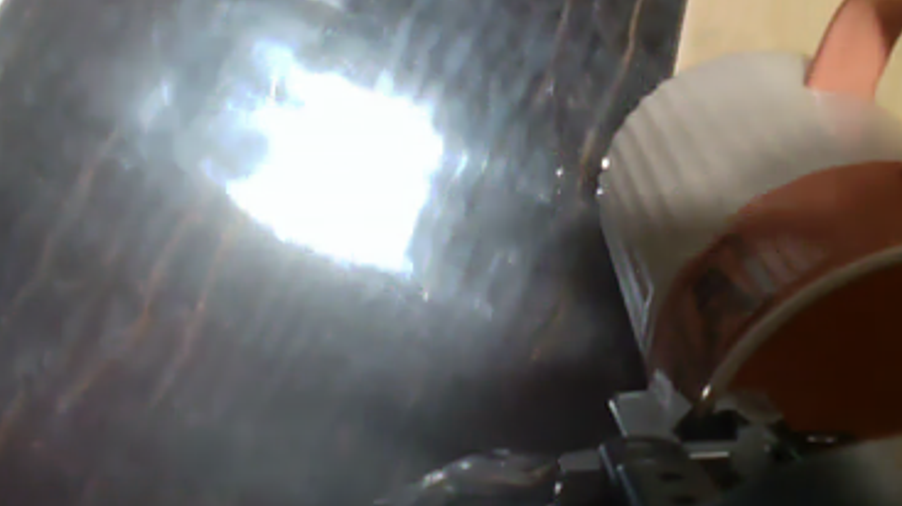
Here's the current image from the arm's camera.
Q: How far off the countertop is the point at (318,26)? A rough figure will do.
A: 0 inches
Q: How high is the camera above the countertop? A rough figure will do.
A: 14 inches
